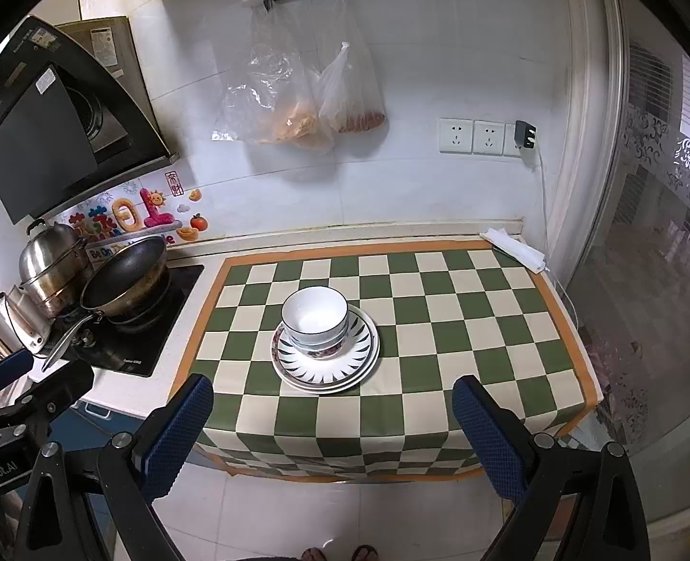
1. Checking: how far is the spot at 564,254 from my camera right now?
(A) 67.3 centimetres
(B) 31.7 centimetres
A
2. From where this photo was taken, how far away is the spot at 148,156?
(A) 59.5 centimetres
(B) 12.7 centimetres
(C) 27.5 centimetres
A
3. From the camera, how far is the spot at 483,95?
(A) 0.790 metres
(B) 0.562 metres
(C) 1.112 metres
B
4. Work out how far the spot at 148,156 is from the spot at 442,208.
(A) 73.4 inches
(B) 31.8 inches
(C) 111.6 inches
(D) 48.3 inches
B
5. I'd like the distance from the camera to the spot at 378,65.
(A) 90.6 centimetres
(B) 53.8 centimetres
B
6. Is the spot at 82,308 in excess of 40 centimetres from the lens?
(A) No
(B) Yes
B
